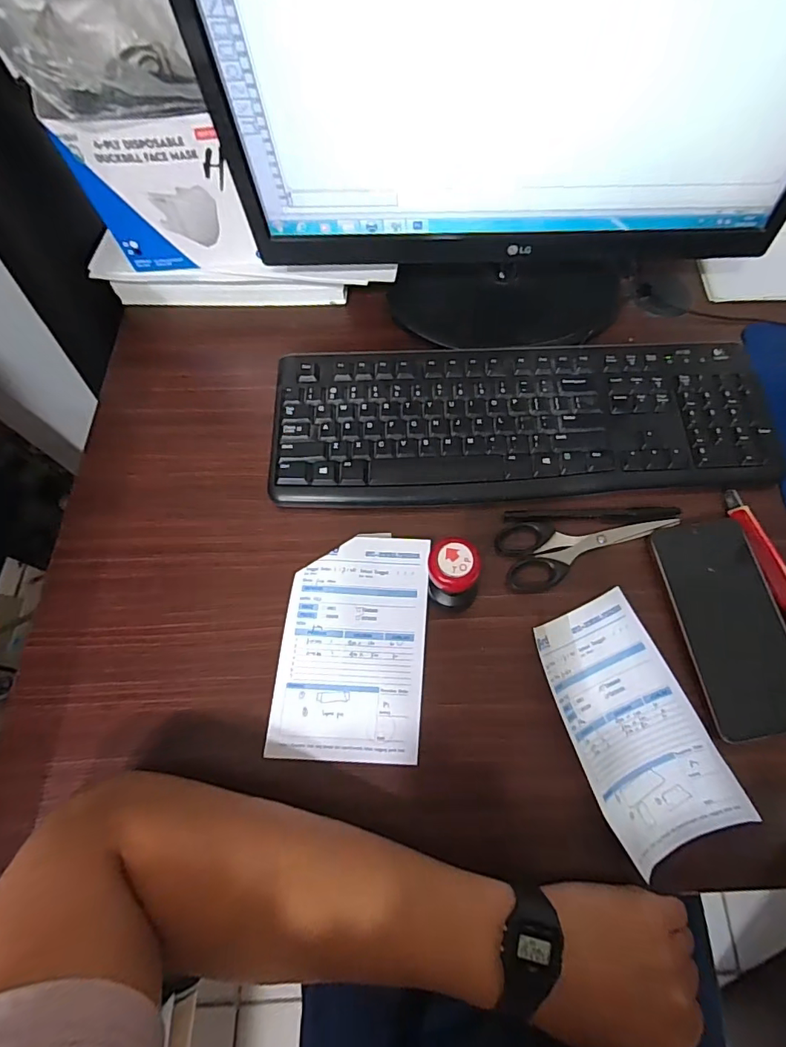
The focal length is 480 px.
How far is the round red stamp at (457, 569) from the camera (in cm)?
34.2
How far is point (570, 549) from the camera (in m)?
0.385
